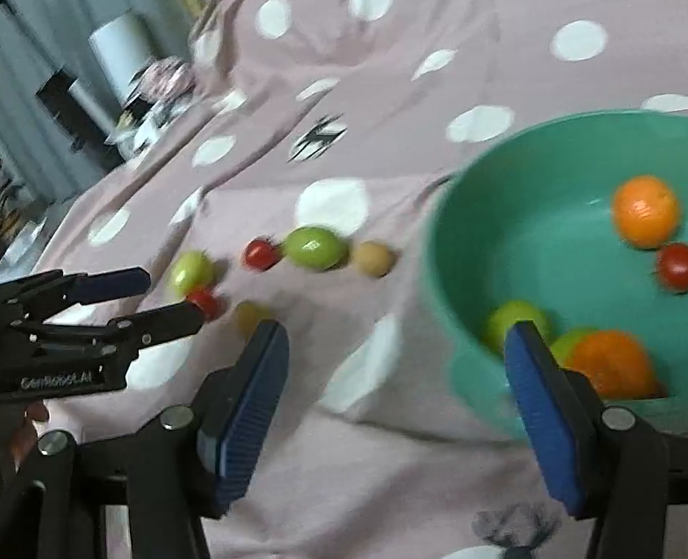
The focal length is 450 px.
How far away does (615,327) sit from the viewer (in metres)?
0.223

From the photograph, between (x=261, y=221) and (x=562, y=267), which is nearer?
(x=562, y=267)

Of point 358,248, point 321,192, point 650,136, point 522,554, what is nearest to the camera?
point 522,554

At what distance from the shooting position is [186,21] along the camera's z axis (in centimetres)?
122.0

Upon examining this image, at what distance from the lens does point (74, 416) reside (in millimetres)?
319

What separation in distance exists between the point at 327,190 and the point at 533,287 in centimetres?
20.0

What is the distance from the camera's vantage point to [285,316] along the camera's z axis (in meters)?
0.339

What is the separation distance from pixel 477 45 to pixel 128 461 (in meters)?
0.598

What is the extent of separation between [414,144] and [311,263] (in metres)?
0.180

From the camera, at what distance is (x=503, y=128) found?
15.78 inches

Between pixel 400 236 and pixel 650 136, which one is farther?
pixel 400 236

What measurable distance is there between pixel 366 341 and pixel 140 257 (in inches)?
12.99

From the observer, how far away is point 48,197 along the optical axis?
7.141ft

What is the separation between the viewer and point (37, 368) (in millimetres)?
157

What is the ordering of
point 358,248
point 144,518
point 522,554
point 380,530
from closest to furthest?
point 144,518, point 522,554, point 380,530, point 358,248

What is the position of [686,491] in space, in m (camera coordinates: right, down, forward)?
(0.061, 0.043, 0.059)

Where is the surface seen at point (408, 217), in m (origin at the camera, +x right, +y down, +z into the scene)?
(0.049, -0.047, 0.335)

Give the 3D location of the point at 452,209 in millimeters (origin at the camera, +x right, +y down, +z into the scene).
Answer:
(60, -38, 244)

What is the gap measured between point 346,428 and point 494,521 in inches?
3.25

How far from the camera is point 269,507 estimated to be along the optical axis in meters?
0.196

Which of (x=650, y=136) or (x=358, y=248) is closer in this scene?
(x=650, y=136)

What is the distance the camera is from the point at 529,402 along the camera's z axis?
93 mm

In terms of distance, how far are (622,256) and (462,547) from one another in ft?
0.652
